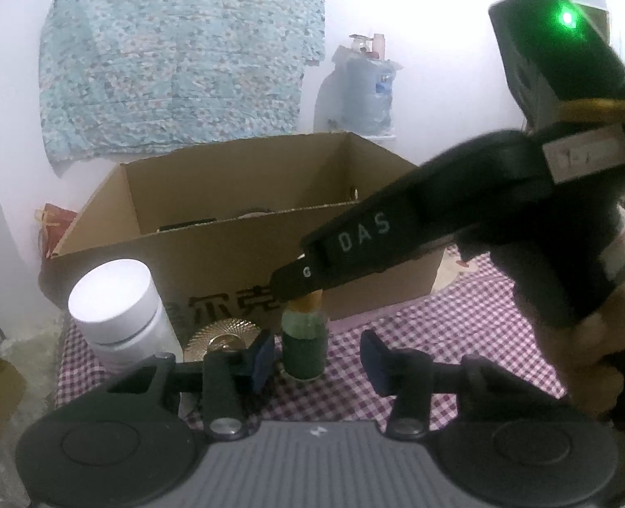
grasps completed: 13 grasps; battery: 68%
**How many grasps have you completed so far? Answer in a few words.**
13 grasps

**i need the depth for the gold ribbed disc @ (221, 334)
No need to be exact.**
Around 20cm.

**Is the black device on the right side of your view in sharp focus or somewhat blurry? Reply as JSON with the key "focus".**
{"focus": "somewhat blurry"}

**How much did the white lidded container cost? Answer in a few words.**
Can't tell from the photo.

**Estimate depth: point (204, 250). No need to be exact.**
Its depth is about 19cm.

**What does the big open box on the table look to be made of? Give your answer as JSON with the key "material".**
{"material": "cardboard"}

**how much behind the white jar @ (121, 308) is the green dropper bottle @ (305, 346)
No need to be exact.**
It's 5cm farther away.

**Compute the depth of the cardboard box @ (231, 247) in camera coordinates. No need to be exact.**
It's roughly 19cm from the lens.

